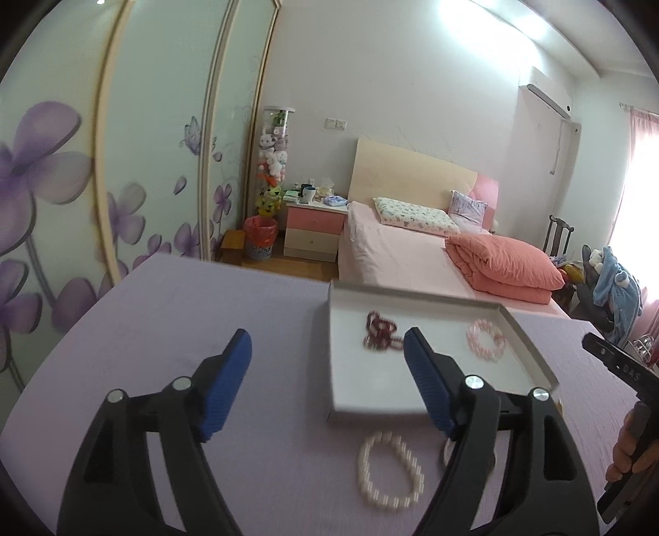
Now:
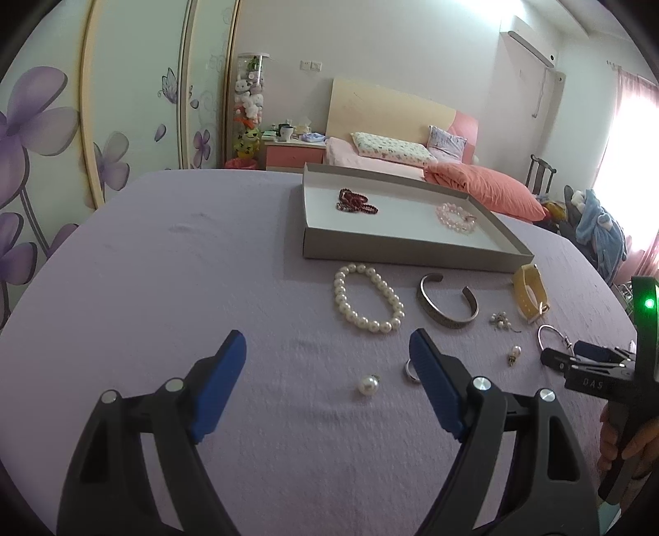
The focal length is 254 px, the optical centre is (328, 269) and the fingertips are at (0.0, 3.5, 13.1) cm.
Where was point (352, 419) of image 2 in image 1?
out of view
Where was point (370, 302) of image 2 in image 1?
[392, 477]
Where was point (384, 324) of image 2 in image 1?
[402, 502]
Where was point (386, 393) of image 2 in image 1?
out of view
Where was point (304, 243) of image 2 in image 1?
[329, 420]
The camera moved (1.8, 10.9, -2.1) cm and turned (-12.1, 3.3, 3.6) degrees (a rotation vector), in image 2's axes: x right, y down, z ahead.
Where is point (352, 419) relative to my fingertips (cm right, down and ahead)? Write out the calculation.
Match in image 1: out of view, so can't triangulate
Depth by eye ~ 13.6 cm
Right of the camera ~ 1.5 cm
Down from the camera ~ 9.2 cm
From the fingertips = (right, down, depth) - fingertips = (1.5, 9.2, 13.6) - (0.0, 3.5, 13.1) = (1.5, 5.7, 0.5) cm
Would the fingertips close on that exact spot? no
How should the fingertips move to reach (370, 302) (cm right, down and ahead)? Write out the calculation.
Match in image 1: (392, 477)
Lens distortion: too large to triangulate
Depth by eye ~ 21.5 cm
Right of the camera = (x - centre x) * depth / focal length = (370 - 328) * 21.5 / 254 = 3.6 cm
Down from the camera = (y - centre y) * depth / focal length = (302 - 269) * 21.5 / 254 = 2.8 cm
From the fingertips = (right, down, depth) - fingertips = (3.6, 2.8, 21.5) - (0.0, 3.5, 13.1) = (3.6, -0.7, 8.4) cm
Would the fingertips close on that exact spot? no
